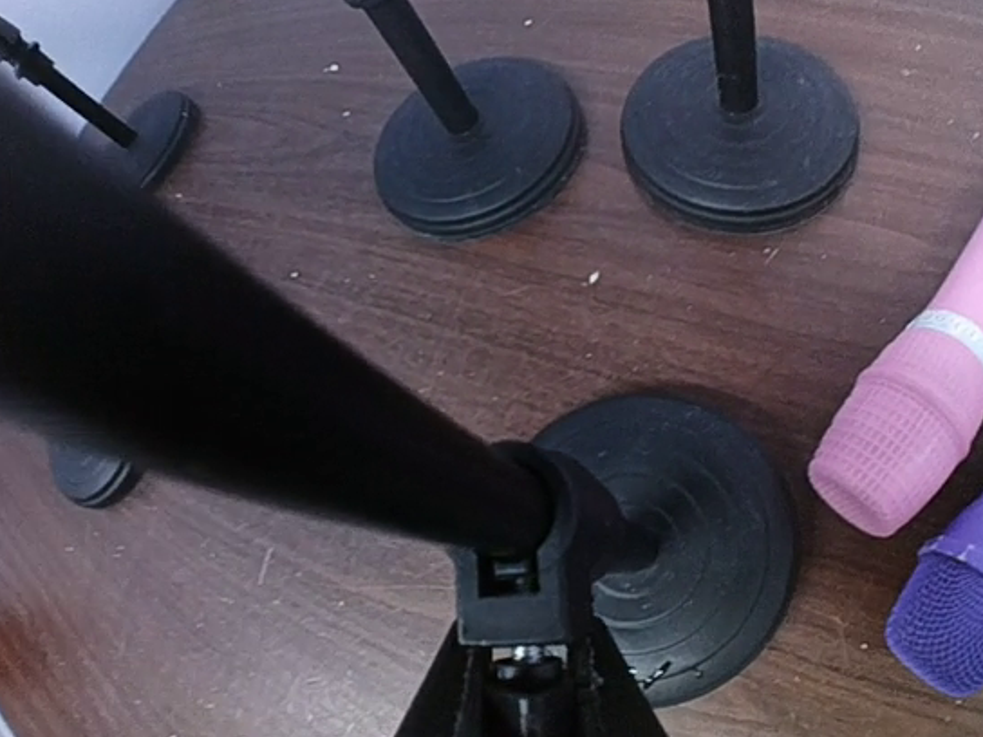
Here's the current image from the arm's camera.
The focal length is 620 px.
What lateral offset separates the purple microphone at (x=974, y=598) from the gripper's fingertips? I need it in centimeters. Around 12.6 cm to the right.
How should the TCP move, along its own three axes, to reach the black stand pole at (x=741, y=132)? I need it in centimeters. Move 8.9 cm to the right, 6.1 cm up and 18.4 cm forward.
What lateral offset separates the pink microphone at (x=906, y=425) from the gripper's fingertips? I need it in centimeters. Around 11.2 cm to the right.
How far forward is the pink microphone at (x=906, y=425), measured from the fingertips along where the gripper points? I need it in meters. Approx. 0.066 m.
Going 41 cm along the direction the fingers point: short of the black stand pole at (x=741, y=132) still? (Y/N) N.
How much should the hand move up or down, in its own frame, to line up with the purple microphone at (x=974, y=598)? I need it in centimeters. It's 3.8 cm down in the gripper's frame.
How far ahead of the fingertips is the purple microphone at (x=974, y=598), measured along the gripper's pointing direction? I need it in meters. 0.022 m.
